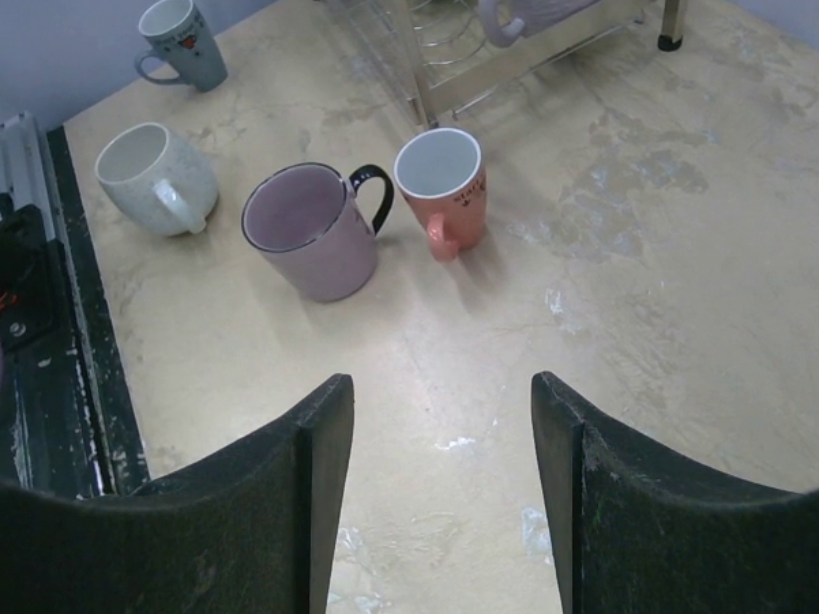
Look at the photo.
Q1. Which would be the incorrect pick if the instruction was 'take the one on the right in this view', the white mug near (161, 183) or the cup?
A) the cup
B) the white mug
A1. B)

Q2. Which way, left or right in the camera view, would the white mug need to slide to close the horizontal gap with the cup?
A) left
B) right
A2. B)

Q3. If the handle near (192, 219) were slid sideways to the farther side edge of the photo, which edge would it reach, left or right?
A) right
B) left
A3. A)

Q4. If something struck the handle on its left as seen in the photo, would the handle move toward the edge or the middle of the frame?
A) the edge
B) the middle
A4. B)

